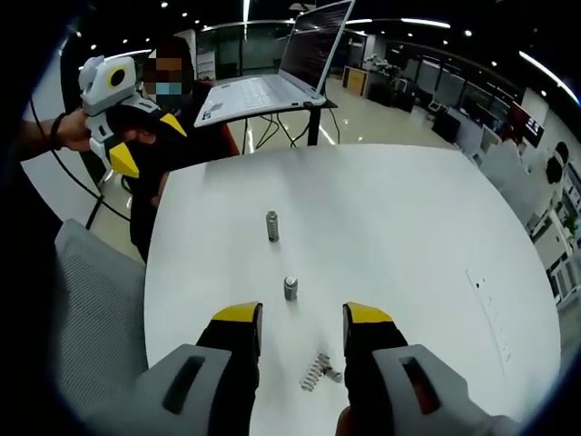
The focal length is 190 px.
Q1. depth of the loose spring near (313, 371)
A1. roughly 7.1 inches

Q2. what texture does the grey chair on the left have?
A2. It has a fine mesh texture.

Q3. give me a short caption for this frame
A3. A yellow-tipped gripper reaches over a white table with small metal parts on it.

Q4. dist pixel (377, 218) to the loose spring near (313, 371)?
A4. roughly 10.9 inches

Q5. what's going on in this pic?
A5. A gripper with open jaws is over a white table in an office, with a coiled spring near its tips, two small upright metal pieces further back, and someone holding a similar device at the left beside a laptop.

